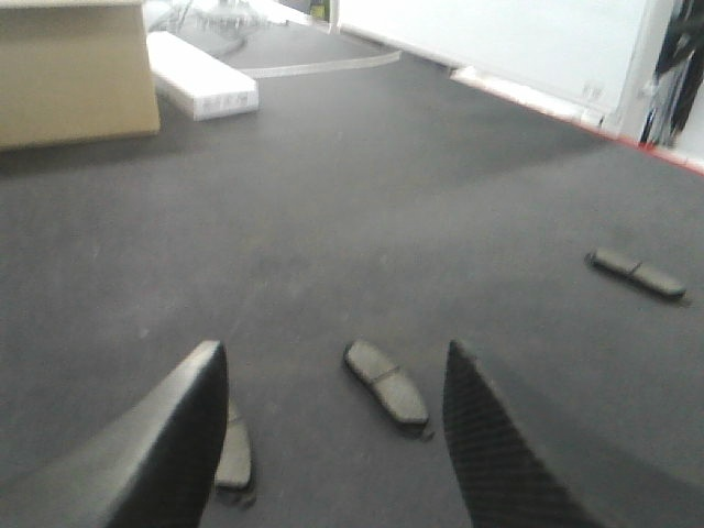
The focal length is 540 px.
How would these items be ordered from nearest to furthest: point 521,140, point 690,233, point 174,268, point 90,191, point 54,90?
point 174,268 → point 690,233 → point 90,191 → point 54,90 → point 521,140

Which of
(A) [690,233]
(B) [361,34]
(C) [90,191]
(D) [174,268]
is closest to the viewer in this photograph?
(D) [174,268]

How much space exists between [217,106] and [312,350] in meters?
0.701

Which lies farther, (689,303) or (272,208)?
(272,208)

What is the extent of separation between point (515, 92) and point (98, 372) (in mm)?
1102

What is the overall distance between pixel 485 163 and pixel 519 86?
17.86 inches

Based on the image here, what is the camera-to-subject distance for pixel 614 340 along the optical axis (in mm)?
534

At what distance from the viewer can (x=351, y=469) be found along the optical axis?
0.403m

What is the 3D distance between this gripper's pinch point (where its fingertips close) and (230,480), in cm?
30.1

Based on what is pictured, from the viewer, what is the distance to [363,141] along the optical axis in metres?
0.978

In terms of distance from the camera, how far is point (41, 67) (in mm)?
854

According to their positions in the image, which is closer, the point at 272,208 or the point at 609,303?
the point at 609,303

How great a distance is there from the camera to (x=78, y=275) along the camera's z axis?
60.4 cm

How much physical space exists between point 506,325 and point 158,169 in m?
0.575

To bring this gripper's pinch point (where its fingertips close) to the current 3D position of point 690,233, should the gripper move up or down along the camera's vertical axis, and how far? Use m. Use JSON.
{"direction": "up", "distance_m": 0.039}

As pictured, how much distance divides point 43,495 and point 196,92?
1.070m

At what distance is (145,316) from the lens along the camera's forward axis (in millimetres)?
547

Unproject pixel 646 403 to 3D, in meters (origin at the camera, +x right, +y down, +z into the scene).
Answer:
(0.265, 0.140, 0.467)

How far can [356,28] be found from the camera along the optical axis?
183.8cm

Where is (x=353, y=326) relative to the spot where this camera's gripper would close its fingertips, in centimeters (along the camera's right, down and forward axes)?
(1.6, 5.6, 42.0)

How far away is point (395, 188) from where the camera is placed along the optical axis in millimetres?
815

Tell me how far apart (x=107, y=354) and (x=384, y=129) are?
2.283 feet

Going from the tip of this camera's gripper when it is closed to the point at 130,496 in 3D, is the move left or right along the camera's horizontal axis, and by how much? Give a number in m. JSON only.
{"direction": "left", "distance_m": 0.024}

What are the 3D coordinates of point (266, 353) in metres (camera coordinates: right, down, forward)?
(-0.066, 0.105, 0.503)

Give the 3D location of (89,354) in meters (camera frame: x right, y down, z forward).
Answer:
(-0.226, 0.105, 0.498)

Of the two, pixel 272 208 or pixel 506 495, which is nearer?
pixel 506 495

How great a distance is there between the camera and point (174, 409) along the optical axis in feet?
0.282
